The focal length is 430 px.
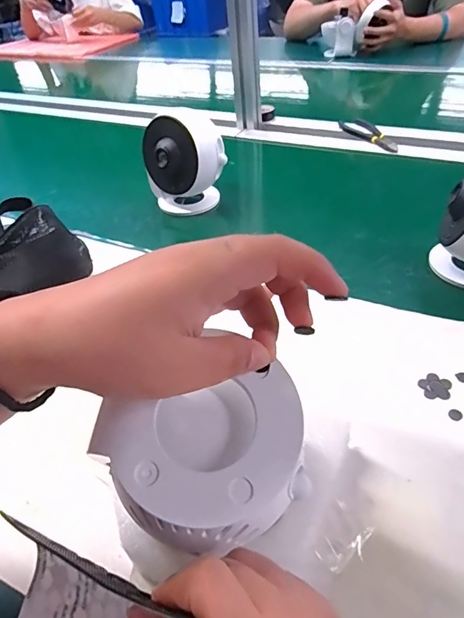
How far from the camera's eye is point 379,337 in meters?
0.40

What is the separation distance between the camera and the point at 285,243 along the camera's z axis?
0.17m

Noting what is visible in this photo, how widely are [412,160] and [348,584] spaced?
646mm

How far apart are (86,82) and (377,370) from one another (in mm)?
2068

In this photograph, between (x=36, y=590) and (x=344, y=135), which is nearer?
(x=36, y=590)

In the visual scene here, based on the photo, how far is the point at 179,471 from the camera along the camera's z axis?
19.3cm

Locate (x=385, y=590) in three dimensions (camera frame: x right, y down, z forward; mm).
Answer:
(92, 168, 254)

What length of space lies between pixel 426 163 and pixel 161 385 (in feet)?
2.22

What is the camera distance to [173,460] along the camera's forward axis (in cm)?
19.5

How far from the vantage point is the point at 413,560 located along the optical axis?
0.871 ft

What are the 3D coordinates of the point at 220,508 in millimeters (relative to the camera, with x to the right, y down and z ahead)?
(-5, 87, 186)

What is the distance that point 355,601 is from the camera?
25.1cm

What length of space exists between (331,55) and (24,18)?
4.424 ft

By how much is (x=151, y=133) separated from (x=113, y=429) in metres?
0.49

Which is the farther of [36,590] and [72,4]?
[72,4]

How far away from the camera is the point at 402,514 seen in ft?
0.95

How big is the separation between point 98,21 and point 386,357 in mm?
1914

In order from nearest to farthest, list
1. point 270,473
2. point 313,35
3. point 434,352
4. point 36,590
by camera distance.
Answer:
point 270,473 < point 36,590 < point 434,352 < point 313,35

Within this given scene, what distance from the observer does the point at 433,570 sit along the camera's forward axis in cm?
25.9

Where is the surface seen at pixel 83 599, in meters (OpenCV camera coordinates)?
(-0.080, 0.156, 0.229)

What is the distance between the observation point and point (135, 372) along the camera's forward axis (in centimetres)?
16.7

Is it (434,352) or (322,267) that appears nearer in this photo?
(322,267)

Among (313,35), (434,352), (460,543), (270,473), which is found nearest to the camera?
(270,473)
